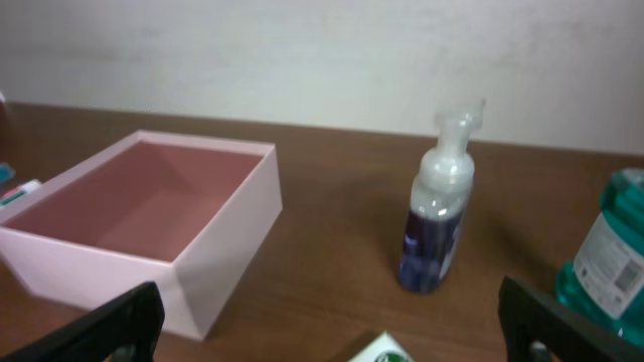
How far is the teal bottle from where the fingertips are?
26.1 centimeters
